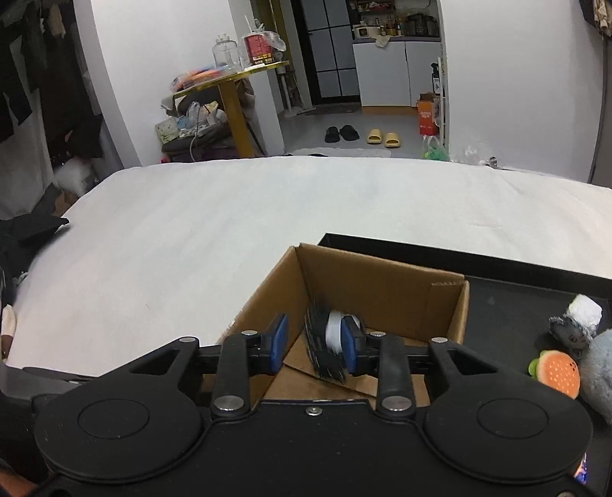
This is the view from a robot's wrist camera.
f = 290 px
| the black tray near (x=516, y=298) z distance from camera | 0.24 m. |
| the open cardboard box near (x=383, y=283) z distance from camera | 0.21 m. |
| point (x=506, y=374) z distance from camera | 0.06 m. |
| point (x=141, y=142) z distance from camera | 1.23 m. |
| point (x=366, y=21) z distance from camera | 1.93 m. |
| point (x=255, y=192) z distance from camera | 0.54 m. |
